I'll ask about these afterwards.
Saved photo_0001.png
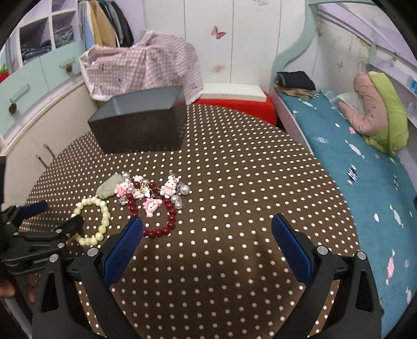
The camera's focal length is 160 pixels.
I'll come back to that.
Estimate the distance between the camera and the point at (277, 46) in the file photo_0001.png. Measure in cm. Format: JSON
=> {"value_cm": 97.2}
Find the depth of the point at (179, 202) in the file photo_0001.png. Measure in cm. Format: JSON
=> {"value_cm": 16.9}
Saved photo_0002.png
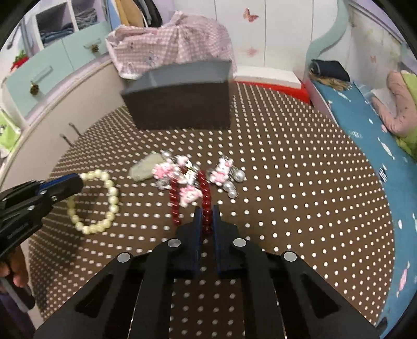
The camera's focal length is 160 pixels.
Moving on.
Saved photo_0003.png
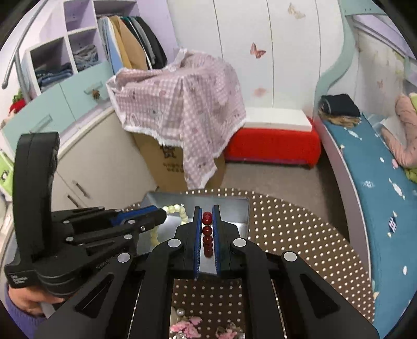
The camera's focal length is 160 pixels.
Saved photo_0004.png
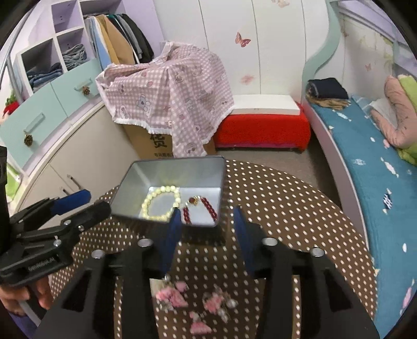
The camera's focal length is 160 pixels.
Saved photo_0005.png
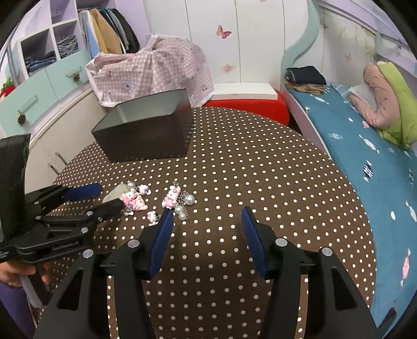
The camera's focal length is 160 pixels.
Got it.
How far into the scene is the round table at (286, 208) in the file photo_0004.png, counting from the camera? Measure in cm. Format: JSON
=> {"value_cm": 20.4}
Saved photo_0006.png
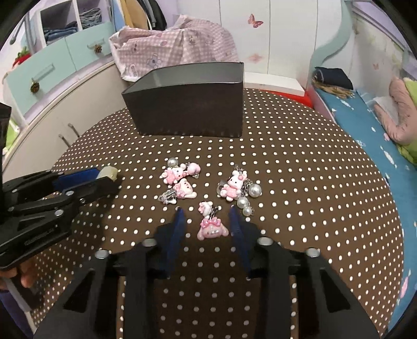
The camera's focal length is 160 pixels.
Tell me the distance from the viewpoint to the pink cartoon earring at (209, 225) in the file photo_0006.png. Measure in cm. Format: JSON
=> {"value_cm": 11.9}
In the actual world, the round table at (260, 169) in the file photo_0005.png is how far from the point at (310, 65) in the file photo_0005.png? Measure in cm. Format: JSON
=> {"value_cm": 154.1}
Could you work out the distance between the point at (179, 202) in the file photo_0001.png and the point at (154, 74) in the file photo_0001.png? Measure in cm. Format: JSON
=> {"value_cm": 73.3}
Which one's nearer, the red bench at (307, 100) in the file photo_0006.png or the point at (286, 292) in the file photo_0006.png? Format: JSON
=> {"value": "point at (286, 292) in the file photo_0006.png"}
